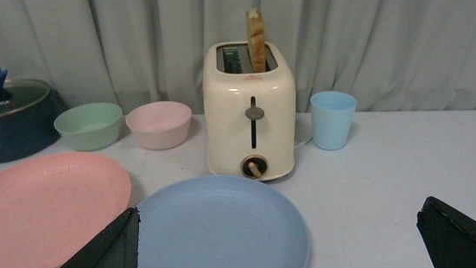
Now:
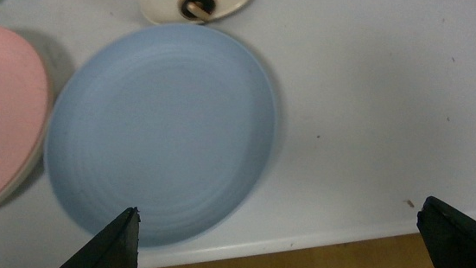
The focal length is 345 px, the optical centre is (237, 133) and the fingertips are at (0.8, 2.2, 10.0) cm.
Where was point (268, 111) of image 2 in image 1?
[301, 248]
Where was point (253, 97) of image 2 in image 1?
[289, 234]
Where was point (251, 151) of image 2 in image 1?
out of view
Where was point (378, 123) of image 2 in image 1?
out of view
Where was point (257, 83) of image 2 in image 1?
[293, 227]
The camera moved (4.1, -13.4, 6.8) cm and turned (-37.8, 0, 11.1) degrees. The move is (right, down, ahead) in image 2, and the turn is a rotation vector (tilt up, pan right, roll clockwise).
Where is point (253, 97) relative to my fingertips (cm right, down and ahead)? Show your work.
Same point in image 1: (289, 234)
Lens distortion: small
Without the rotation = (289, 234) rotated by (37.8, 0, -11.1) degrees = (287, -14)
Parallax in y = -14 - 97 = -111 px
Pixels from centre = -14 - 133 = -147 px
Depth = (focal length * move down - pixels from centre * move ahead) / parallax = (345 * (-13.4) - (-147) * 6.8) / (-111) = (-4623 - (-999.6)) / (-111) = -3623.4 / (-111) = 32.6 cm
Right of the camera = (x - centre x) * depth / focal length = (253 - 237) * 32.6 / 345 = 1.5 cm
Down from the camera = (y - centre y) * depth / focal length = (97 - 133) * 32.6 / 345 = -3.4 cm
Offset = (right, down, depth) - fingertips = (1.5, -3.4, 32.6) - (0.8, 2.2, 10.0) = (0.7, -5.6, 22.6) cm
Between the fingers? no
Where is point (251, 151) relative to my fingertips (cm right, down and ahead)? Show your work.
Same point in image 1: out of view, so can't triangulate
Estimated depth ~ 31.3 cm
Right of the camera = (x - centre x) * depth / focal length = (251 - 237) * 31.3 / 345 = 1.3 cm
Down from the camera = (y - centre y) * depth / focal length = (151 - 133) * 31.3 / 345 = 1.6 cm
Offset = (right, down, depth) - fingertips = (1.3, 1.6, 31.3) - (0.8, 2.2, 10.0) = (0.5, -0.6, 21.3) cm
Between the fingers? no
